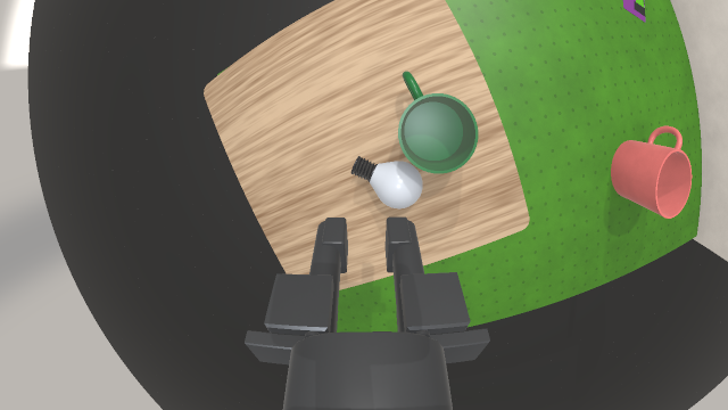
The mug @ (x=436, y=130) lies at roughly 339 millimetres from the camera.
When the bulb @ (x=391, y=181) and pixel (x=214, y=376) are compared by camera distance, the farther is pixel (x=214, y=376).
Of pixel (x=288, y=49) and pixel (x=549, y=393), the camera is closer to pixel (x=288, y=49).
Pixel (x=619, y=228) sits 321 millimetres from the camera.
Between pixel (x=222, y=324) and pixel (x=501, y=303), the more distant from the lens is pixel (x=222, y=324).
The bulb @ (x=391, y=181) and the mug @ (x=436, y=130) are 95 millimetres apart.
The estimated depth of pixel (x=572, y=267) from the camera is 356 millimetres.
